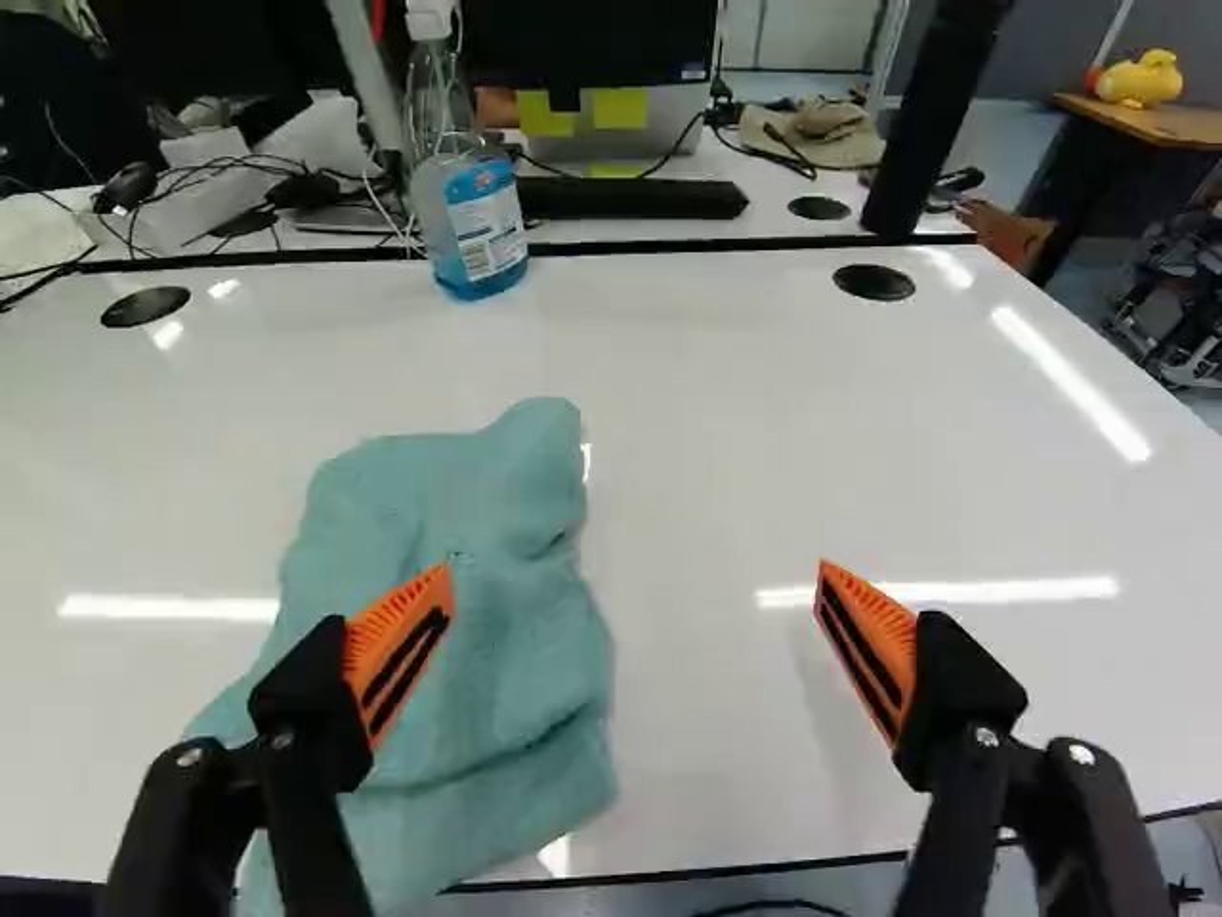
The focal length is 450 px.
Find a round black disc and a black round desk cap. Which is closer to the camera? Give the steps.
Round black disc: pixel (871, 281), depth ≈ 52.7 cm
Black round desk cap: pixel (816, 209), depth ≈ 66.9 cm
Comparison: 52.7 < 66.9
Closer: round black disc
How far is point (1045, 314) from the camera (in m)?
0.48
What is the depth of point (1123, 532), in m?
0.29
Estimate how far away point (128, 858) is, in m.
0.08
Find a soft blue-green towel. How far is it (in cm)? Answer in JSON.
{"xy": [489, 765], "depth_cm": 19.3}
